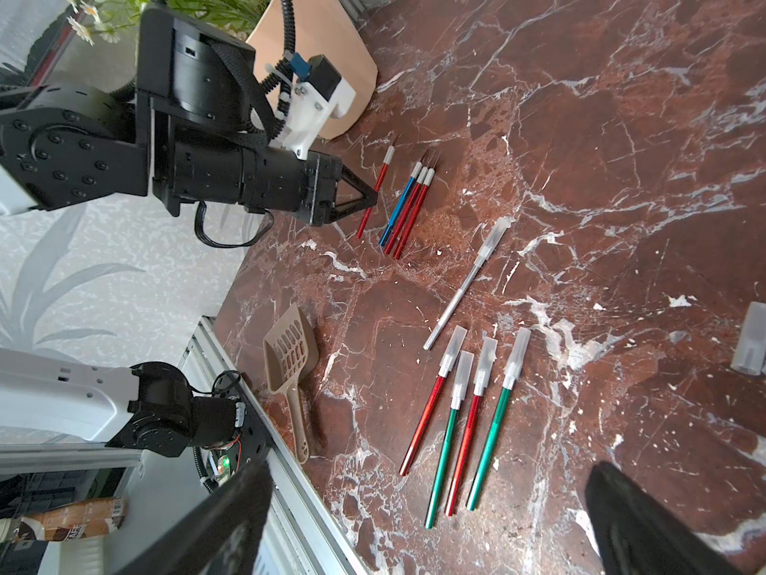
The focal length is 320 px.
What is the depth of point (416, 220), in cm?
40.3
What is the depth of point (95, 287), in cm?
58.6
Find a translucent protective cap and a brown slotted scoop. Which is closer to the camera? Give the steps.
Translucent protective cap: at (460, 330), depth ≈ 31.0 cm
Brown slotted scoop: at (291, 350), depth ≈ 47.0 cm
Depths: 31.0 < 47.0
Answer: translucent protective cap
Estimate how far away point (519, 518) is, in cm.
24.1
